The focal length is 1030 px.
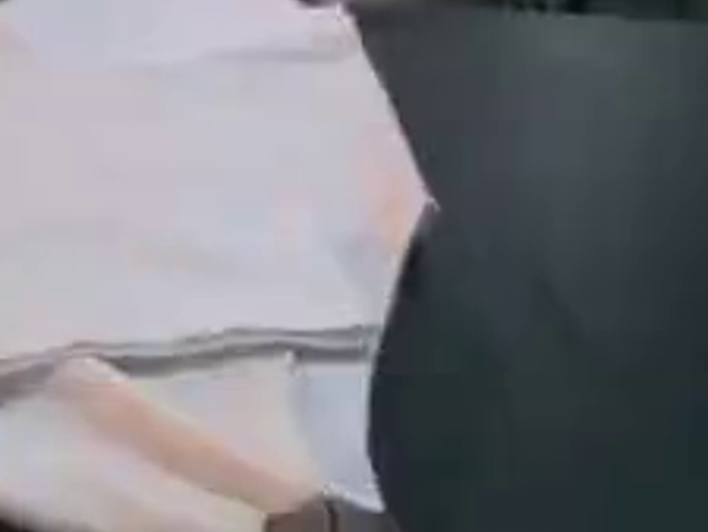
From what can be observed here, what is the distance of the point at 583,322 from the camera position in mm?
340

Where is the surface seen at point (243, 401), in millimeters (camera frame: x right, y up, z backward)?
(-31, -38, -287)

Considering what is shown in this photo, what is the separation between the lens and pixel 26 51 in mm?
504

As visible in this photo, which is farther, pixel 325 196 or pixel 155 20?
pixel 155 20

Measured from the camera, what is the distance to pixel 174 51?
0.508m

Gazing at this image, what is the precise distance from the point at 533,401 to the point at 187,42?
0.977 feet

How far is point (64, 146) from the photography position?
1.378ft

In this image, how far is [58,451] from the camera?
0.266m

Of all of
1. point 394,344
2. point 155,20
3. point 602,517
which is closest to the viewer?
point 602,517

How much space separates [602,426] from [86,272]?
0.168 meters

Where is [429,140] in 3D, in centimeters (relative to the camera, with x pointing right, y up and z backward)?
(3.2, 5.4, -44.7)

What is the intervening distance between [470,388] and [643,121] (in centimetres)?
21.7

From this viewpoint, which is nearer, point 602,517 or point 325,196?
point 602,517

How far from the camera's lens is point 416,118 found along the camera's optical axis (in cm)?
46.6

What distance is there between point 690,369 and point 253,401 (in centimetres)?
13.5

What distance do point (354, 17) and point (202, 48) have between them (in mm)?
105

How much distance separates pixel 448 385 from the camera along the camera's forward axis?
307 millimetres

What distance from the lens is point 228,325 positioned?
31.1 centimetres

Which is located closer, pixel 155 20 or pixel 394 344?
pixel 394 344

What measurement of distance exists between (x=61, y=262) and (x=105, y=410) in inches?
3.13

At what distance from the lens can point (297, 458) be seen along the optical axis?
0.268 metres

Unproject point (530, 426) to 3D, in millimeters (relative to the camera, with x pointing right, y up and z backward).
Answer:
(49, -45, -294)

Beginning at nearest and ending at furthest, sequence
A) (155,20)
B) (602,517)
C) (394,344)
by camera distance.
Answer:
(602,517) → (394,344) → (155,20)
